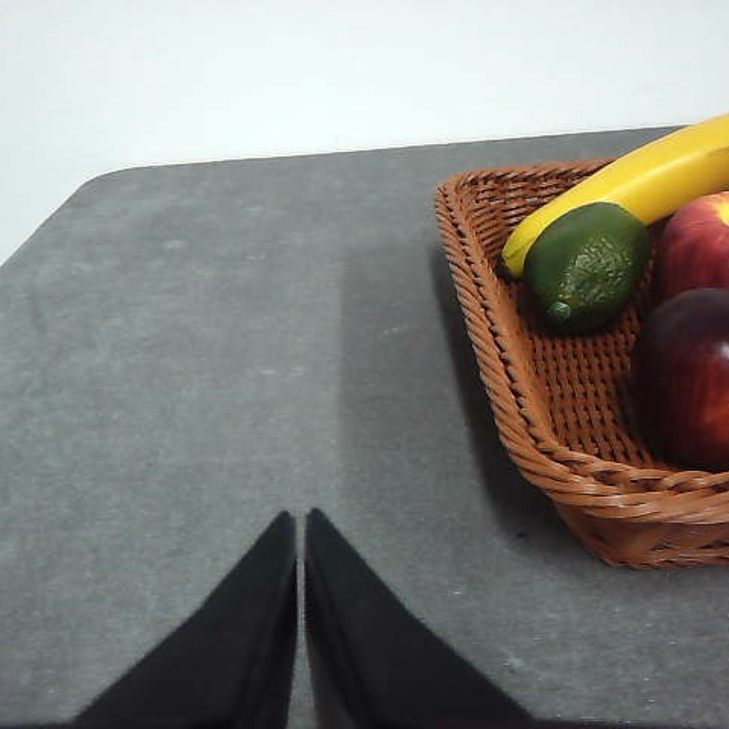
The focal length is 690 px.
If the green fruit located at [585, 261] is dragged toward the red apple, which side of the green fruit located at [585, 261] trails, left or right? left
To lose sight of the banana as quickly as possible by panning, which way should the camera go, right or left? left
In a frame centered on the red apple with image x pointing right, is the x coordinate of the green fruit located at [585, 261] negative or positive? negative
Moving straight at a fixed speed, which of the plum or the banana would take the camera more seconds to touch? the banana
